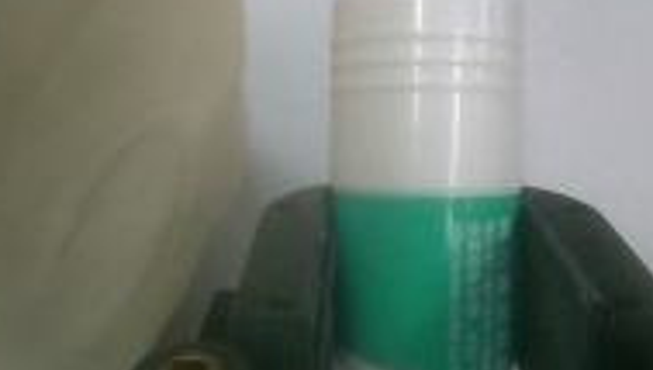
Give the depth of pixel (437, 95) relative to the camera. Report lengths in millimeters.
around 81 mm
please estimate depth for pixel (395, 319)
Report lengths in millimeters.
around 83 mm
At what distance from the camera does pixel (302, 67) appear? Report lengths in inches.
around 7.6 in
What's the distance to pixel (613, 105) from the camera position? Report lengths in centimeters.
around 19.1 cm
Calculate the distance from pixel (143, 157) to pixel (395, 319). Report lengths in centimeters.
around 4.6 cm
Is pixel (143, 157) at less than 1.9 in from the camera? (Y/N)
N
